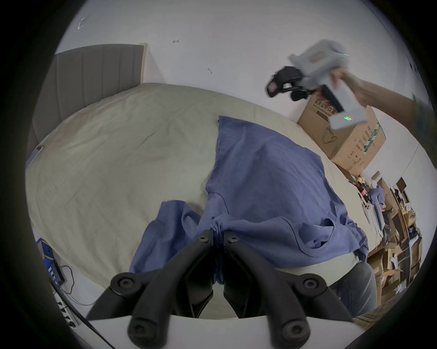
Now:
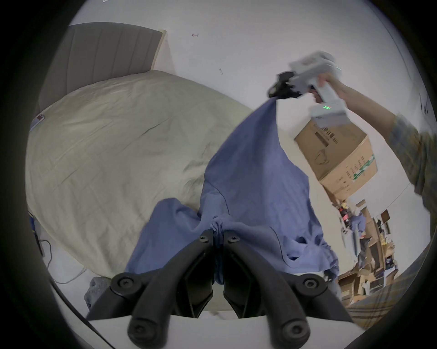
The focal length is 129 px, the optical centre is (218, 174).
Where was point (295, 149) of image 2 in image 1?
[300, 132]
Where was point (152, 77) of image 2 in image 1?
[143, 89]
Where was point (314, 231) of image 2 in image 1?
[337, 211]
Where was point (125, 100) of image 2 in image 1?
[120, 116]
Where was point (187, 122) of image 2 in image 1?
[184, 123]
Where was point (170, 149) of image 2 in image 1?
[171, 152]
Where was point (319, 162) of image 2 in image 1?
[327, 141]
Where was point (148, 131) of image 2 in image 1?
[147, 139]
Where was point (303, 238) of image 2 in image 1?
[329, 219]
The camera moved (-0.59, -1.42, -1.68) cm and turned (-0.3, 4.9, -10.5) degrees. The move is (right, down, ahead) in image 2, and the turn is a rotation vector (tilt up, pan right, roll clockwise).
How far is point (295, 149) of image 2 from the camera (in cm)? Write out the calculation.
Match in image 1: (300, 132)
Lens distortion: too large to triangulate
Estimated depth ≈ 85.8 cm
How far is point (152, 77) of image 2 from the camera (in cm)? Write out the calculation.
Match in image 1: (143, 89)
Lens distortion: too large to triangulate
Estimated depth ≈ 60.4 cm
